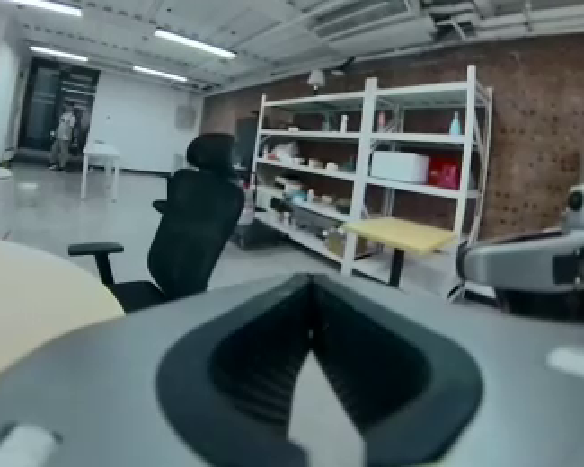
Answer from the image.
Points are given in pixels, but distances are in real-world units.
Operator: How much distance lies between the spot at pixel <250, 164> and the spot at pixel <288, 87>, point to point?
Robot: The distance separating the spot at pixel <250, 164> and the spot at pixel <288, 87> is roughly 1.43 metres.
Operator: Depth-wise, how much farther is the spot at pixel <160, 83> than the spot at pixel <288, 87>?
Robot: From the viewpoint, the spot at pixel <160, 83> is farther than the spot at pixel <288, 87> by approximately 0.96 metres.
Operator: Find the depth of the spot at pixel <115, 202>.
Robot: The camera sees the spot at pixel <115, 202> at a depth of 3.74 metres.
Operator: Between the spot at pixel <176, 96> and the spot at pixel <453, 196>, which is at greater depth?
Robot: Checking the spot at pixel <176, 96> against the spot at pixel <453, 196>, the farther from the camera turns out to be the spot at pixel <176, 96>.
